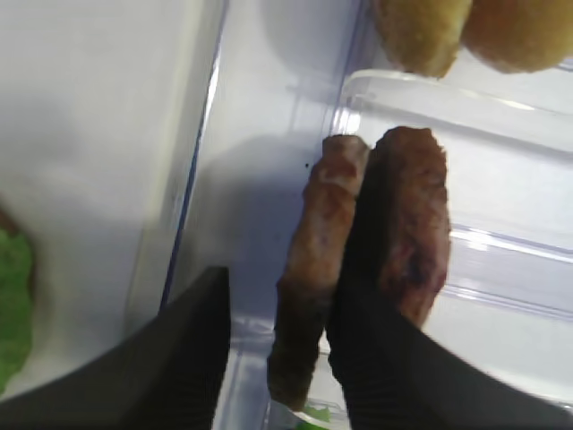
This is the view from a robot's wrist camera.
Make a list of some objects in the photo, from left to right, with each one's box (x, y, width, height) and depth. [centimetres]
green lettuce leaf: [0, 231, 33, 162], 17.9 cm
green lettuce leaf: [295, 407, 35, 23], 20.9 cm
clear plastic container: [332, 7, 241, 401], 21.1 cm
yellow brown food piece: [372, 0, 100, 77], 12.9 cm
yellow brown food piece: [463, 0, 110, 73], 13.6 cm

